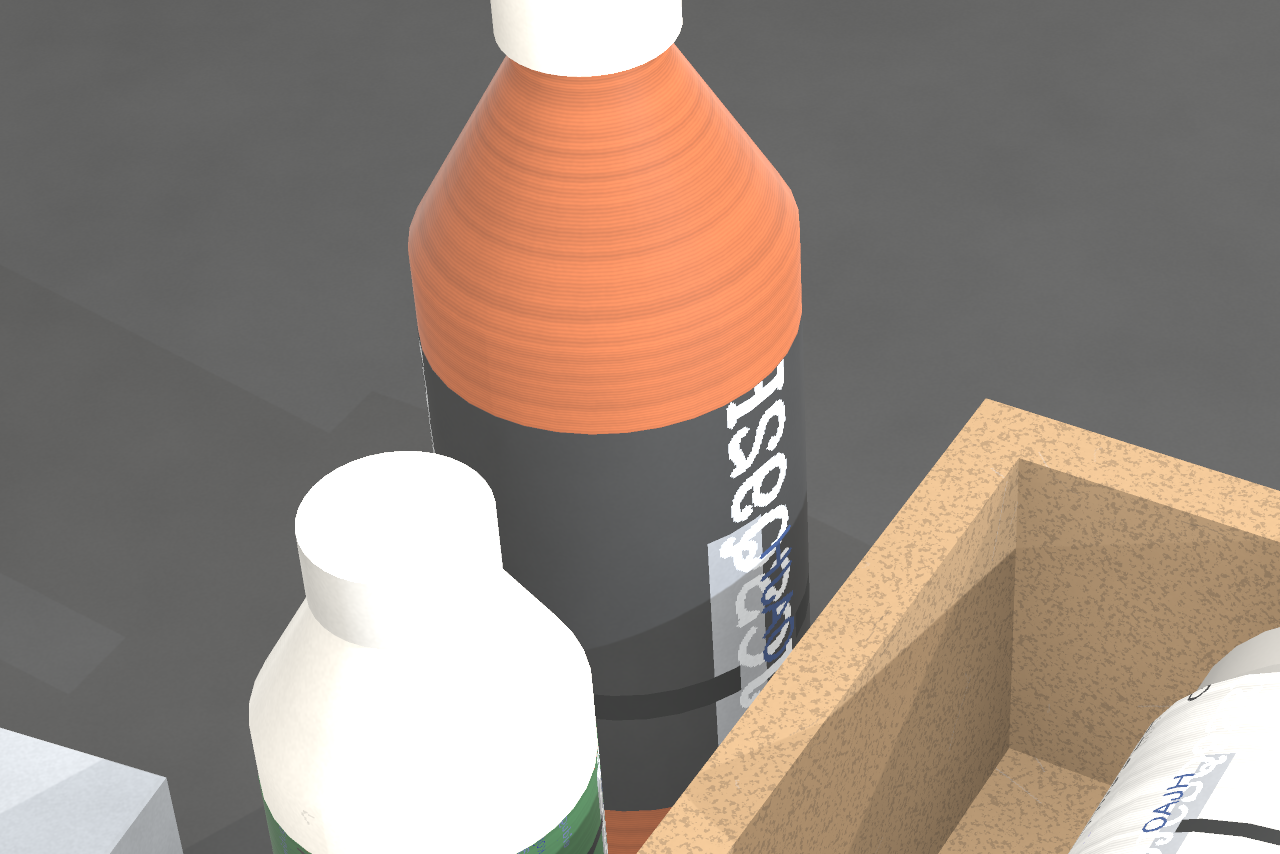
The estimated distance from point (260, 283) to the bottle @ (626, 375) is 24 centimetres.
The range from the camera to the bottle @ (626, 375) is 49 centimetres.
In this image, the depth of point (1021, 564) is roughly 55 centimetres.
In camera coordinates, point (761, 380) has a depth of 50 centimetres.
